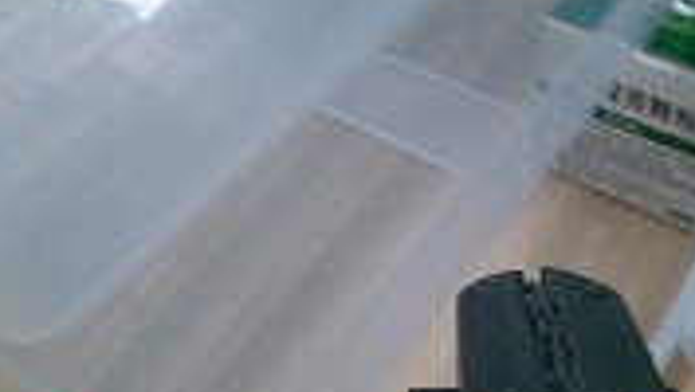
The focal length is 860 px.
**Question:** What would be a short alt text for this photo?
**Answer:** Dark gripper near translucent plastic and a printed box

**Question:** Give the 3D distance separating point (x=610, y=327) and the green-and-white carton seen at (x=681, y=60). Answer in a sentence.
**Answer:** The vector from point (x=610, y=327) to the green-and-white carton seen at (x=681, y=60) has a length of 20.5 cm.

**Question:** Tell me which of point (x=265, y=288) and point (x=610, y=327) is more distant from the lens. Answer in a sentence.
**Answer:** Seen from the camera, of point (x=265, y=288) and point (x=610, y=327) the further one is point (x=265, y=288).

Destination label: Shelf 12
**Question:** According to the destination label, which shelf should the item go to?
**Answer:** Shelf 12

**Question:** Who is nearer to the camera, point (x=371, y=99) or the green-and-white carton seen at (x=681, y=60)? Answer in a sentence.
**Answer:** Between point (x=371, y=99) and the green-and-white carton seen at (x=681, y=60), the one closer to the camera is the green-and-white carton seen at (x=681, y=60).

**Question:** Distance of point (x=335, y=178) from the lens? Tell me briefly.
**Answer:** Looking through the camera, point (x=335, y=178) is about 36.9 cm away.

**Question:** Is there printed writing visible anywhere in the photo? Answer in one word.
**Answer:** Yes

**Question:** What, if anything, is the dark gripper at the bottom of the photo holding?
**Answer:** The gripper doesn't appear to be holding anything.

